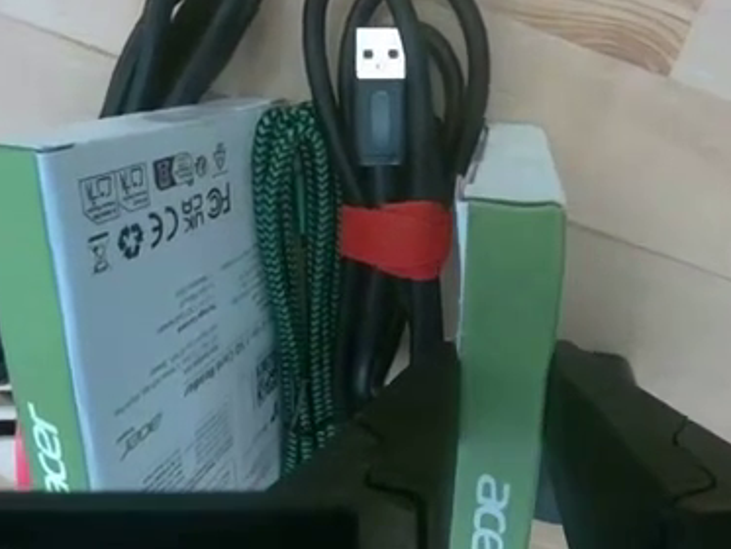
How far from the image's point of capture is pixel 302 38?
0.507 ft

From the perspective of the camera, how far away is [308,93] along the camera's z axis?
0.173m

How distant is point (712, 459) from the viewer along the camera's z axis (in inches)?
2.44

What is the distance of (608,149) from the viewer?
0.160 meters

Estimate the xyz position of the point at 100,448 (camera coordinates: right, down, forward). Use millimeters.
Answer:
(-47, 31, 121)

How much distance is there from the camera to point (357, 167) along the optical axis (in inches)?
6.19

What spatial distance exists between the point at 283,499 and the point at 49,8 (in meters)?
0.186

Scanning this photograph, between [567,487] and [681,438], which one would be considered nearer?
[681,438]

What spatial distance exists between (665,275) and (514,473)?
95 millimetres

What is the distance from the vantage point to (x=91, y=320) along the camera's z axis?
0.371 feet

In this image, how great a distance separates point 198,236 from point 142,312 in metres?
0.022

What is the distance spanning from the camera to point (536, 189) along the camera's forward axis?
0.308ft

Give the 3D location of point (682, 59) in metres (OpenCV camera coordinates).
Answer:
(0.079, -0.053, 0.148)

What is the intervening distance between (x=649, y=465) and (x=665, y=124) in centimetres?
11.9

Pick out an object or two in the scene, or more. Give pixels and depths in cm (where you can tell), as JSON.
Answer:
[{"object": "slim green-edged box", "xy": [506, 369], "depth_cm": 9.4}, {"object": "red band", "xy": [392, 238]}]

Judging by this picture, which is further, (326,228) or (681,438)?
(326,228)

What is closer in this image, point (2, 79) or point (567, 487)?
point (567, 487)

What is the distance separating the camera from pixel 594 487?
7.6cm
